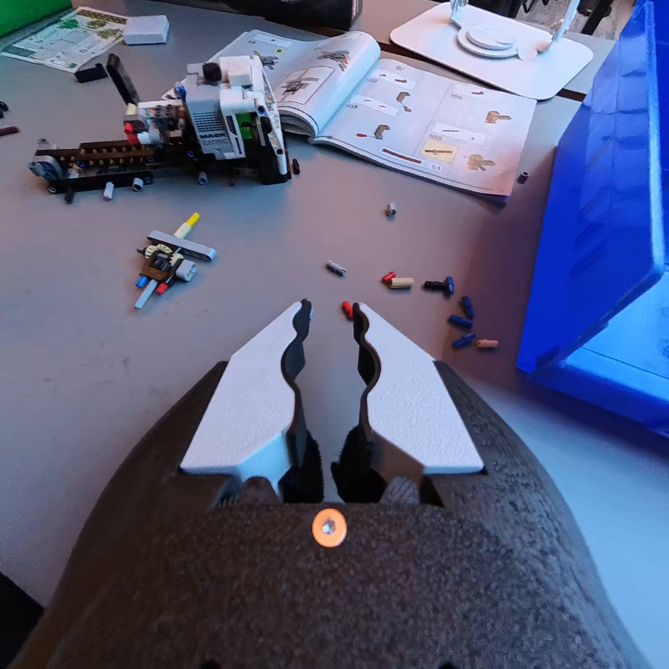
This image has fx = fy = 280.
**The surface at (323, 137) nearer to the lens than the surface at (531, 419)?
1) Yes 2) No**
2

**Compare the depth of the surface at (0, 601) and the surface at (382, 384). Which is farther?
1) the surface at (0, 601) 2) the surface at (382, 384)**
1

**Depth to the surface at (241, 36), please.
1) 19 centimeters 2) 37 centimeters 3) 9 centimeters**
2

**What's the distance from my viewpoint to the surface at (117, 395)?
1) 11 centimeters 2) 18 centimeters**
2

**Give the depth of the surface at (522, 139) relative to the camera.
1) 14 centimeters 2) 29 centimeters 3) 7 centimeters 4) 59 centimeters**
2

